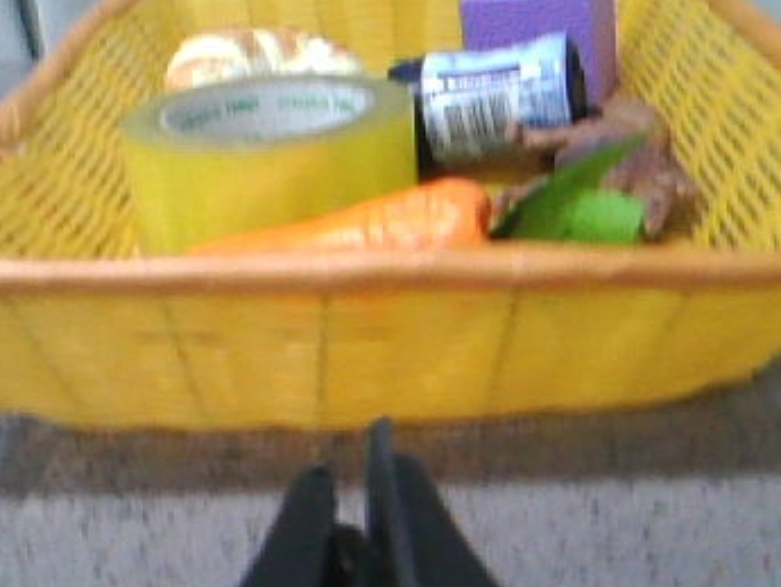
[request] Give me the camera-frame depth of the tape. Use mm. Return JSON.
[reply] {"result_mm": 371}
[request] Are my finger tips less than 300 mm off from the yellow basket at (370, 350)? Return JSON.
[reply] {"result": true}
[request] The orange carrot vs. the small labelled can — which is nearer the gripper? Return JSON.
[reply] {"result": "orange carrot"}
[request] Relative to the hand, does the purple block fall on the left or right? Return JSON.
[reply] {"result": "right"}
